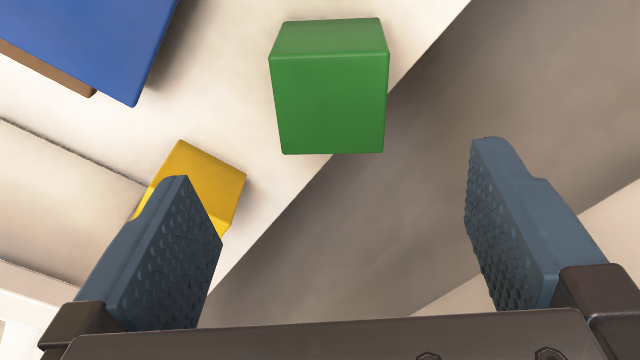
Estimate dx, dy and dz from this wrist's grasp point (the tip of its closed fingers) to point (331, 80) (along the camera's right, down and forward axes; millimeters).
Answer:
(2, -53, 37)

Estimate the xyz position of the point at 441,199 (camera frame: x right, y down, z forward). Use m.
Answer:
(0.168, 0.027, 0.501)

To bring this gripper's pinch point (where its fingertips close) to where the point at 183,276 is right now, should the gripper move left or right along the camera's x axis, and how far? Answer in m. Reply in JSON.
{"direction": "left", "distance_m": 0.048}

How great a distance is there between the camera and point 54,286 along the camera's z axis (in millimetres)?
196

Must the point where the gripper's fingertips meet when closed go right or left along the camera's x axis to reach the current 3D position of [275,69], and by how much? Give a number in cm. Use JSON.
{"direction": "left", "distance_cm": 2.4}

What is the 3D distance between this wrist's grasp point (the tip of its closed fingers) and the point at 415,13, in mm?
129

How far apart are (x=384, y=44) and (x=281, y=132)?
0.215 feet

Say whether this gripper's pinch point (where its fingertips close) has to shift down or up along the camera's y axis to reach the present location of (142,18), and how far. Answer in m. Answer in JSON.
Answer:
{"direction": "up", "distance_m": 0.086}

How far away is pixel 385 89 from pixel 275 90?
0.05 metres

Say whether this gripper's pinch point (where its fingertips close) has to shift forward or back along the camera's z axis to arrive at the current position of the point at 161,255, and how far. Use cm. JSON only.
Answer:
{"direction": "back", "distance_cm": 2.6}

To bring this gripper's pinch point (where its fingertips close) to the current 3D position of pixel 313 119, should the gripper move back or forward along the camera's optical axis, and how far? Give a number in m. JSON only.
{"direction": "forward", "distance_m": 0.050}

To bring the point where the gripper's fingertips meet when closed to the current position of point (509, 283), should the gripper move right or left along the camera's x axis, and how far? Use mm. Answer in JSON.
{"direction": "right", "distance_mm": 44}

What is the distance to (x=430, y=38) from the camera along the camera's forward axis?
0.21 metres

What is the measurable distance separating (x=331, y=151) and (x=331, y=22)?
2.77 inches

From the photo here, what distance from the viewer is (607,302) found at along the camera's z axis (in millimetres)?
64

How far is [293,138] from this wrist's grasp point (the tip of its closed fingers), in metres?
0.07

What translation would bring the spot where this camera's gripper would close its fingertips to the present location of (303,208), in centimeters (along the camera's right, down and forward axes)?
(-4.7, 6.9, 82.8)

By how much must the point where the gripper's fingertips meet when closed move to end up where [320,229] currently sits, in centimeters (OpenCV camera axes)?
(-0.3, 10.3, 66.9)

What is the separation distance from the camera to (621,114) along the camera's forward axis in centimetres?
34.0

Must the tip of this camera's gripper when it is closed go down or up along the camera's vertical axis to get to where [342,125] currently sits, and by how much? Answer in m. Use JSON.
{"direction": "up", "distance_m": 0.034}
